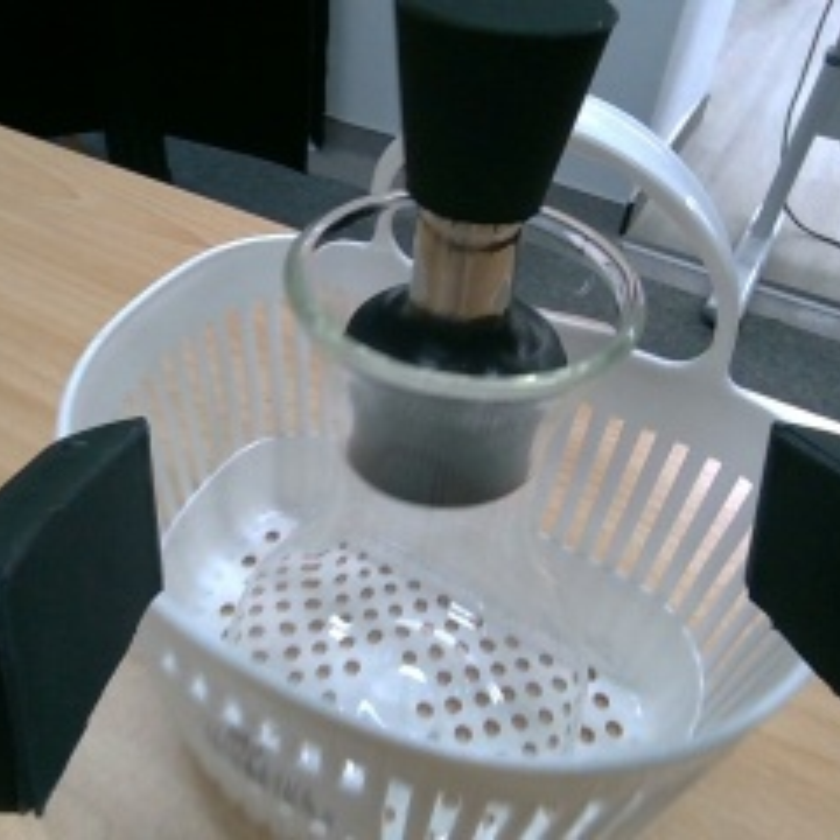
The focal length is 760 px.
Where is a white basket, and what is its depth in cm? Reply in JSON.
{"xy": [201, 362], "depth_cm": 20.7}
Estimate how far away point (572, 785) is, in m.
0.111
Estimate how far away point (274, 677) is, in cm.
11.4
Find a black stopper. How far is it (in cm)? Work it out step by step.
Position in the image: (498, 57)
Endpoints: (404, 112), (575, 112)
Size in pixels = 575 − 404 = 171 px
True size ≈ 2.1 cm
Distance = focal length × true size / size in pixels = 760 × 2.1 / 171 = 9.3 cm
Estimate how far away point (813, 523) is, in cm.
8.7
